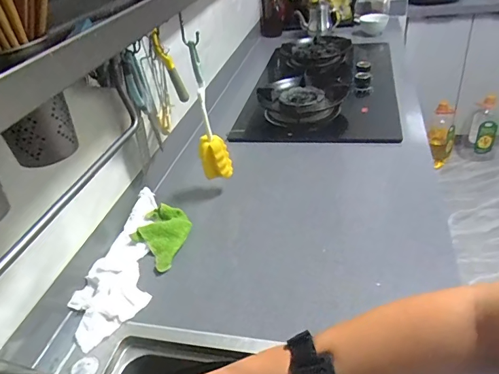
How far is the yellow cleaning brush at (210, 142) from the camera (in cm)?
74.7
